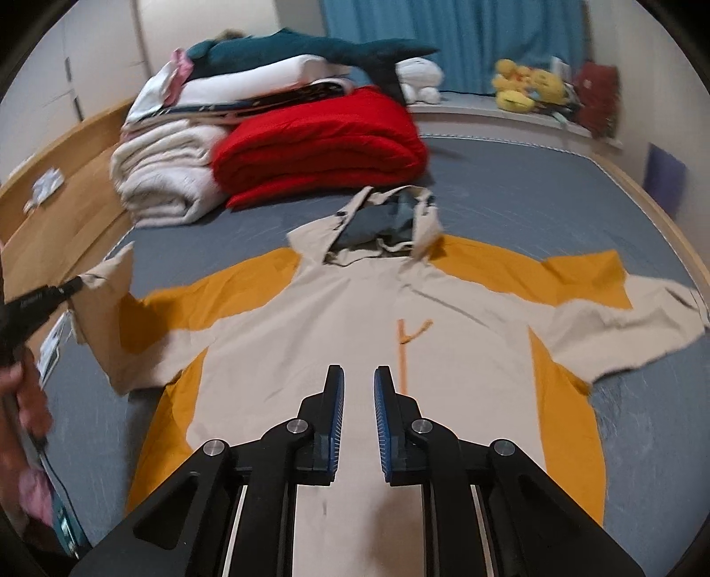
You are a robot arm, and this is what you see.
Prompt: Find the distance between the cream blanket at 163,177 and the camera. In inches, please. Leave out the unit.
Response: 25.7

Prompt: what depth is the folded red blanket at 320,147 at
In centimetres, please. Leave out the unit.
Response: 55.8

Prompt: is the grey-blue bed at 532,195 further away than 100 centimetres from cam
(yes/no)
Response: No

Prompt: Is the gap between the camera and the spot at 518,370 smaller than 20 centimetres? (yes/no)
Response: No

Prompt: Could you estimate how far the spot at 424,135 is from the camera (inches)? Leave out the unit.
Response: 37.7

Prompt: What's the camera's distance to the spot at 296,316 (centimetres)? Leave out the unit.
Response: 39.4

